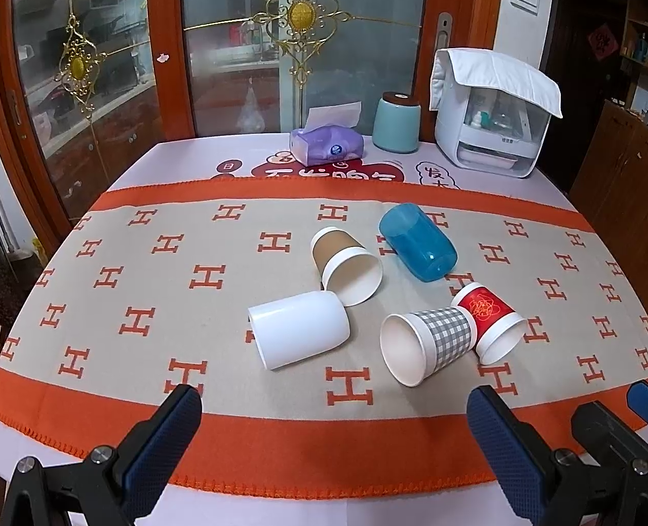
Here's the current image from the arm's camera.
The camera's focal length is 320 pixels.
I want to know how far the spot at pixel (191, 272) is from the camera. Answer in m. Answer: 0.41 meters.
What depth would a depth sensor at the camera report for the spot at pixel (175, 107) (m)? Answer: 0.73 meters.
Tell which is farther away: the spot at pixel (594, 304) or the spot at pixel (493, 197). Answer: The spot at pixel (493, 197).
How far off is the spot at pixel (235, 304) from whoever took this picture (m)? Answer: 0.37 meters.
Given the spot at pixel (347, 117) and the spot at pixel (219, 132), return the one farther from the camera. Answer: The spot at pixel (219, 132).
Measure how far the spot at pixel (235, 304) and the spot at pixel (493, 197) are from each other. Answer in m. Answer: 0.55 meters.
